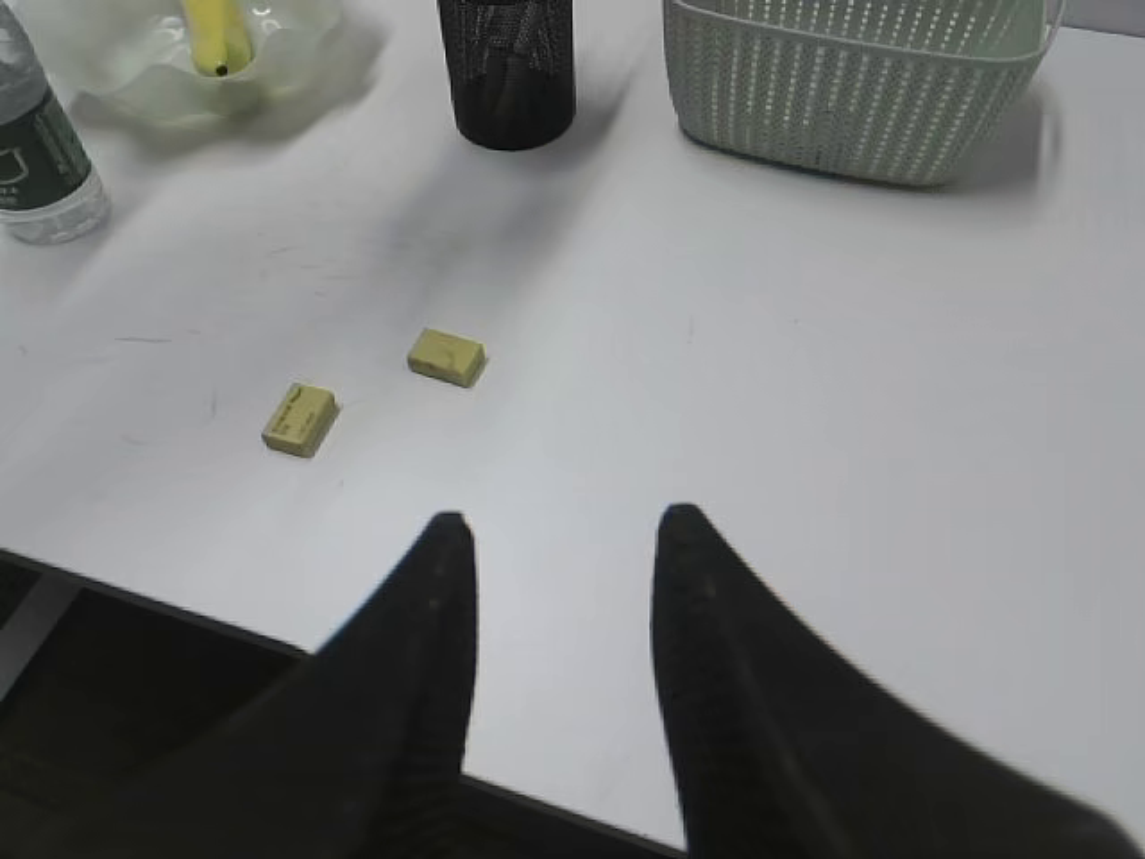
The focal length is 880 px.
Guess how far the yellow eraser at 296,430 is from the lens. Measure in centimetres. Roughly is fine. That's 39 cm.
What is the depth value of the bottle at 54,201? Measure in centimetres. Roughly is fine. It's about 47 cm away.
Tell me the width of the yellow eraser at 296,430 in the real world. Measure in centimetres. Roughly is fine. Approximately 2 cm.
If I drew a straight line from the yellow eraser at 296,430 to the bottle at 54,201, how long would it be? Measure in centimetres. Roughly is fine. It comes to 21 cm.
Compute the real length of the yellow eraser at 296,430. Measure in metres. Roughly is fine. About 0.03 m.
